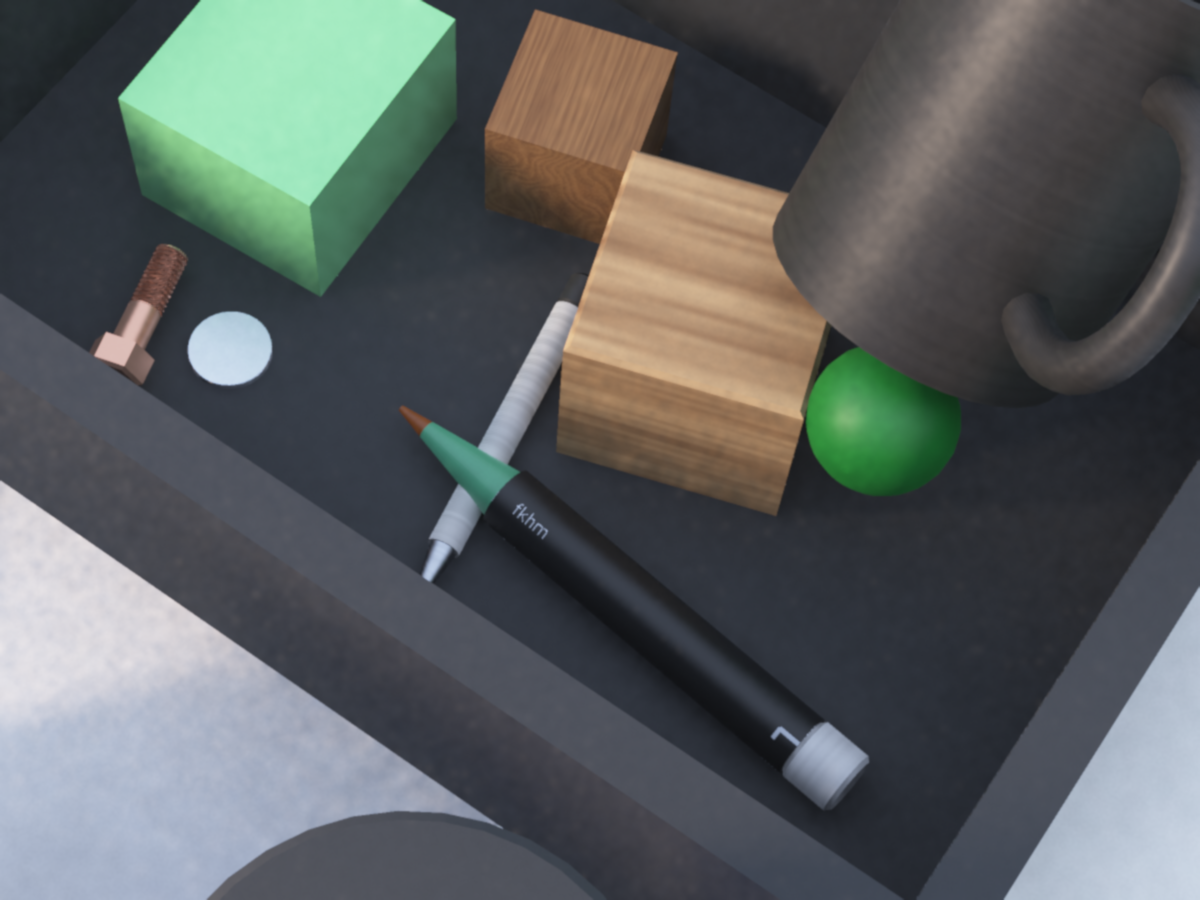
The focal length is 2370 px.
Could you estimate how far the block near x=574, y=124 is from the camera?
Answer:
~0.533 meters
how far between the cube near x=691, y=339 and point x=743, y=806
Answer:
~0.108 meters
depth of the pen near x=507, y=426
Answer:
~0.530 meters
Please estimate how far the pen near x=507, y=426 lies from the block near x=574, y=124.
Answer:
~0.070 meters
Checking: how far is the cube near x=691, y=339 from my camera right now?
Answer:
~0.492 meters
